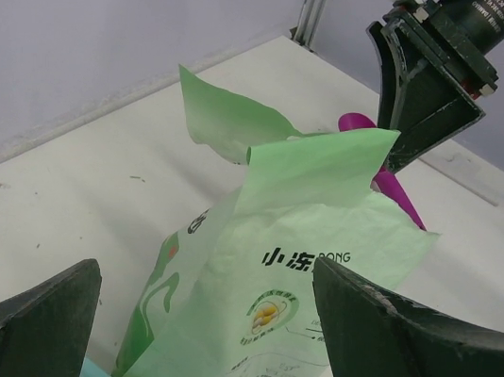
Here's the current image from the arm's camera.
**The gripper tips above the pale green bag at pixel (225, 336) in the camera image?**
yes

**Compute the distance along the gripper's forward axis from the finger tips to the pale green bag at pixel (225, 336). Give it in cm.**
0.6cm

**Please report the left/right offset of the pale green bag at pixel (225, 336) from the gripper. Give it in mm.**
right: 11mm

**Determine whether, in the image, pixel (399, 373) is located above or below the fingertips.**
below

